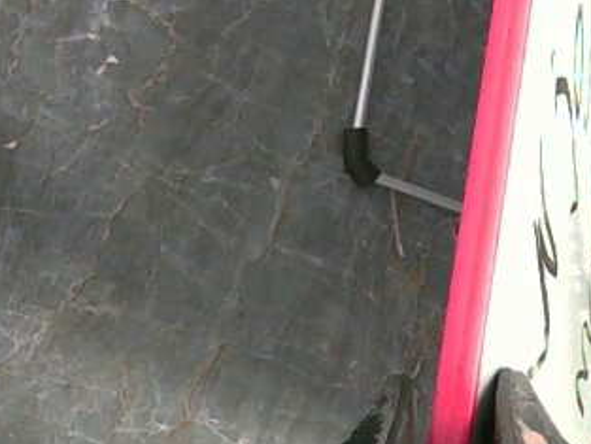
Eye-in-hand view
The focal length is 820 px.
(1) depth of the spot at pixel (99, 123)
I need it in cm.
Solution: 31.1
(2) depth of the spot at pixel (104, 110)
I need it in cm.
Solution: 31.2
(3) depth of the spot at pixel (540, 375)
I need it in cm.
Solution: 16.1
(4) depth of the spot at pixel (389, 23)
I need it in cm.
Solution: 37.4
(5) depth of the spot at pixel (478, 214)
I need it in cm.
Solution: 12.3
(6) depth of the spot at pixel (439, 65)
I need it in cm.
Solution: 38.5
